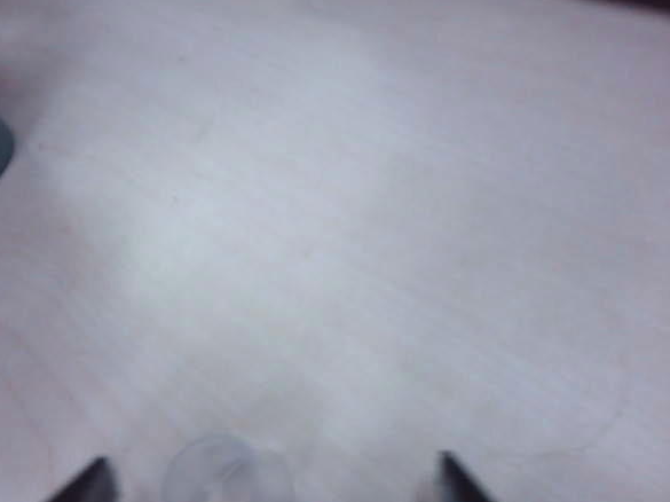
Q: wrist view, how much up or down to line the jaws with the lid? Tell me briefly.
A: Offset is 1.2 inches down.
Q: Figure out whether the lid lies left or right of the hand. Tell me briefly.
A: That's left.
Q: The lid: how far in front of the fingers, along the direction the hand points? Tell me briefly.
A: It's 0.5 inches.
